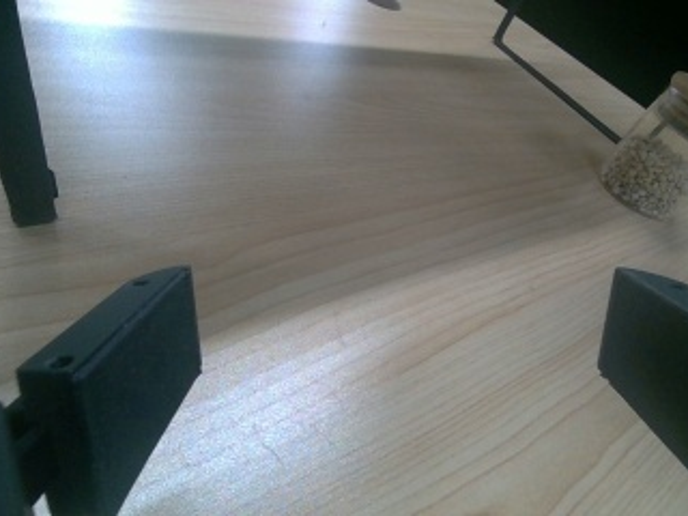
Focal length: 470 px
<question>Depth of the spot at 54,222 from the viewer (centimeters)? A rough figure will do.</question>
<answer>13cm</answer>
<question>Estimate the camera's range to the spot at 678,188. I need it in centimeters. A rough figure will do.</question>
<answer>24cm</answer>
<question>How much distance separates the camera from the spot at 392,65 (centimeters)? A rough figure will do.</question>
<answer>30cm</answer>
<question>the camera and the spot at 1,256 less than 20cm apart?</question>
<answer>yes</answer>
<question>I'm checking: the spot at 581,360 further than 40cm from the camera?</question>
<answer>no</answer>
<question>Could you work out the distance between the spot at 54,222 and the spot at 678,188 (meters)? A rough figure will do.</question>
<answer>0.28m</answer>
